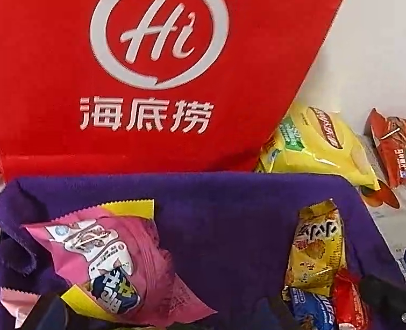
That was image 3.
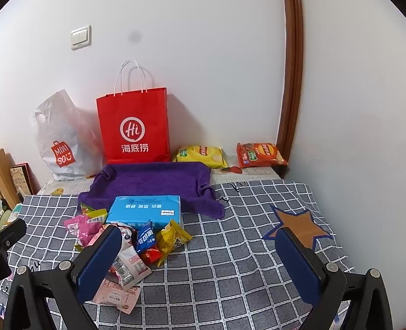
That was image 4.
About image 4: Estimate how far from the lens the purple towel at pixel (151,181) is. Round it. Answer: Approximately 0.54 metres.
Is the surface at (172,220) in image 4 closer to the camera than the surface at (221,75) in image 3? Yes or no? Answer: No.
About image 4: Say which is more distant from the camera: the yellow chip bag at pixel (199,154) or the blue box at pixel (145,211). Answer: The yellow chip bag.
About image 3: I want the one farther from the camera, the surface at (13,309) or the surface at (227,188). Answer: The surface at (227,188).
